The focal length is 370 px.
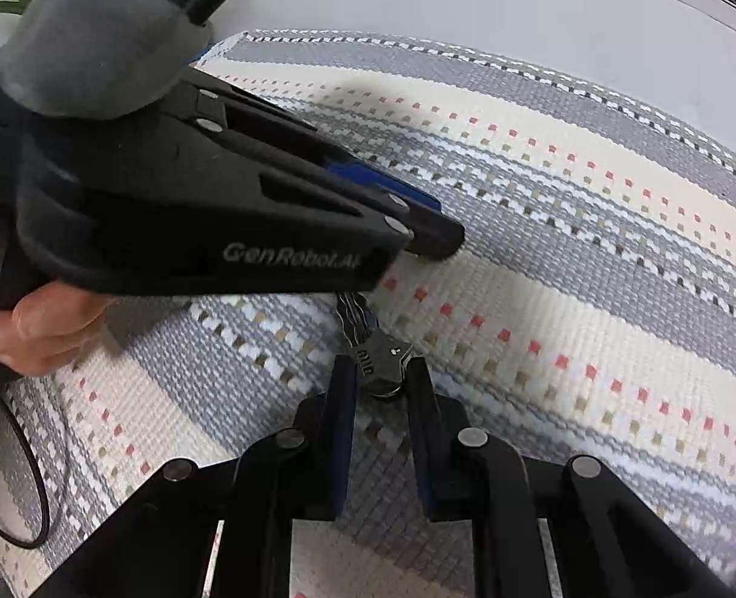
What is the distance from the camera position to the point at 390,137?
0.680 ft

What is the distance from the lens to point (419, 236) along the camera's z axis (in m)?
0.130

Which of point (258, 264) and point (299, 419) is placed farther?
point (299, 419)

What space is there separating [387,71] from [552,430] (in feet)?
0.839

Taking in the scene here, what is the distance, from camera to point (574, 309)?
13.9 cm

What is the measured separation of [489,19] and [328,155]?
20.7cm

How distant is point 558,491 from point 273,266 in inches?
2.96

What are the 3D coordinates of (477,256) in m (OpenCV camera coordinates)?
(0.048, -0.019, 0.159)

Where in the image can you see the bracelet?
[374,347]

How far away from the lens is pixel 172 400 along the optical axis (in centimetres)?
13.8

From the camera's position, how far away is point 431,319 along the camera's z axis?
14.5 centimetres

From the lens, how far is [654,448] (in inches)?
4.06

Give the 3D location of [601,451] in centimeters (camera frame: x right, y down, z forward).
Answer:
(8.4, 5.7, 10.8)

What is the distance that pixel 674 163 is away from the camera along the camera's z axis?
169 millimetres

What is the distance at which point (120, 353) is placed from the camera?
15.2 centimetres

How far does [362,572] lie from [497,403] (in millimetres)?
76

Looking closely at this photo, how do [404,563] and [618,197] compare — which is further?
[618,197]

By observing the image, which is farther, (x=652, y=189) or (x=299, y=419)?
(x=652, y=189)
